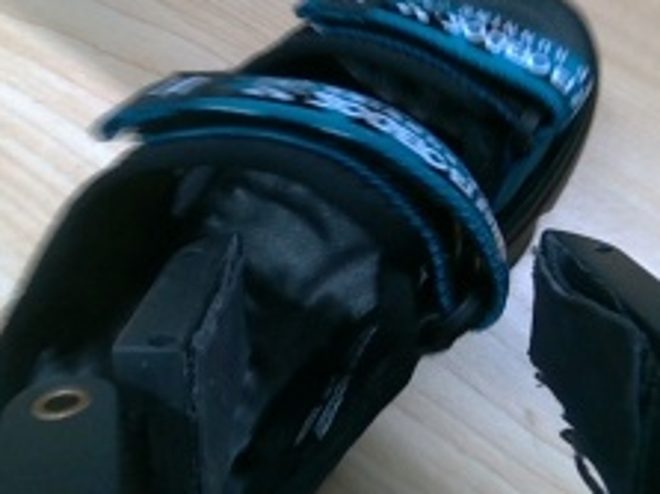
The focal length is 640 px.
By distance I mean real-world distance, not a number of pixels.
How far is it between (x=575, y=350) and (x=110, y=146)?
0.145 m

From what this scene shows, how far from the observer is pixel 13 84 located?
0.194 m

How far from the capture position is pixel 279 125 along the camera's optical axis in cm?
9.7

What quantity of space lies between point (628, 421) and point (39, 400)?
2.59 inches

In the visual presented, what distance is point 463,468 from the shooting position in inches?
6.24

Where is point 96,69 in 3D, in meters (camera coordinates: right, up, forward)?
(-0.072, 0.055, 0.197)

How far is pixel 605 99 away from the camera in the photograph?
0.200 m

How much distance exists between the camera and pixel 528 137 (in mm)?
132

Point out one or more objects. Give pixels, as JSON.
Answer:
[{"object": "teal-strapped sandal", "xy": [332, 220]}]

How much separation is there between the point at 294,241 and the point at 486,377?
0.085m

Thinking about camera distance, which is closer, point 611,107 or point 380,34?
point 380,34

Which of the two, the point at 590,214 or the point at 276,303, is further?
the point at 590,214

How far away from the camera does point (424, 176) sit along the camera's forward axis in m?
0.094

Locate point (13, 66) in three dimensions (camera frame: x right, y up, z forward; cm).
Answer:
(-9.8, 5.6, 19.7)

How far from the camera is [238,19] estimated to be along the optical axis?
0.676 ft

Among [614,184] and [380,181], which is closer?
[380,181]

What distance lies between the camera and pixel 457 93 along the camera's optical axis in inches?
5.12
